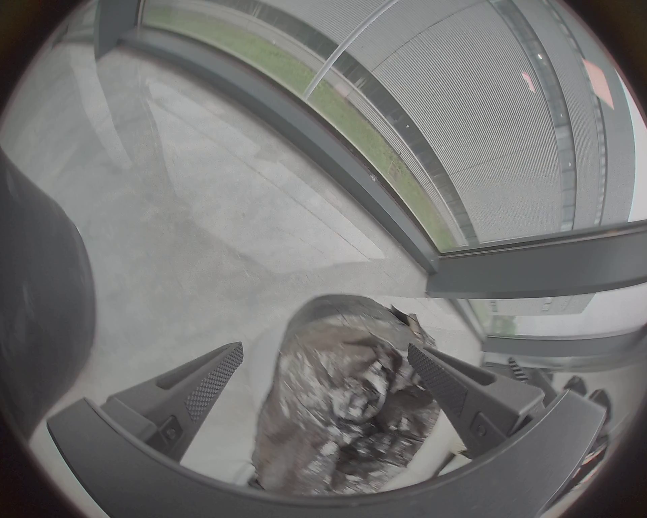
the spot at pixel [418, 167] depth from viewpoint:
14.4 in
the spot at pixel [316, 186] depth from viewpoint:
14.7 in
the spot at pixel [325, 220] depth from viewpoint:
15.0 in
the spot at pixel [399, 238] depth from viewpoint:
19.8 in
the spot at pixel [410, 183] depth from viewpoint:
16.4 in
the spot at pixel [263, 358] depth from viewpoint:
11.2 in
